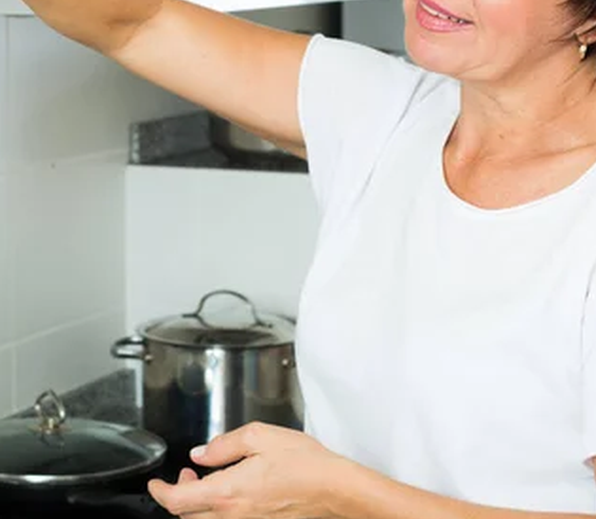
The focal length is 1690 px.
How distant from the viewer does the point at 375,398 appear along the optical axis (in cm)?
141

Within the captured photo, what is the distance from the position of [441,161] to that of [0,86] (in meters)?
0.88

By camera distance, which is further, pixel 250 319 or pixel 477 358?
pixel 250 319

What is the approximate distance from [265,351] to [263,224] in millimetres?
315

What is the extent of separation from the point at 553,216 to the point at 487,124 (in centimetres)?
13

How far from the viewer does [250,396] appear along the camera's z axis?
7.06ft

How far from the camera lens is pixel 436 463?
1.38 metres

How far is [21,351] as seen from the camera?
88.7 inches

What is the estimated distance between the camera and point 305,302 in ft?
4.82

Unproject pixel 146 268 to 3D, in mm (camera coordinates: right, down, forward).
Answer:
(-224, 13, 2499)

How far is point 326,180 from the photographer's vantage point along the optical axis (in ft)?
5.06

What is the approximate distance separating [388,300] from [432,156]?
140 mm

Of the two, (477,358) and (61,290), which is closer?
(477,358)

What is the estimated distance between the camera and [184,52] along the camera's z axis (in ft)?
4.99

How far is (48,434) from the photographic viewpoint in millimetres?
2021

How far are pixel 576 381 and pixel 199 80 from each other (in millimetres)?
456

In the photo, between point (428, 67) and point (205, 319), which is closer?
point (428, 67)

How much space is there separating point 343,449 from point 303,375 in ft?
0.25

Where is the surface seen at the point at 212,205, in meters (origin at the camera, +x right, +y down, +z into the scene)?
(-0.12, -0.08, 2.45)

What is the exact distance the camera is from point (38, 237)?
227 cm

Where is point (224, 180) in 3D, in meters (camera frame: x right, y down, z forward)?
(-0.11, -0.11, 2.43)
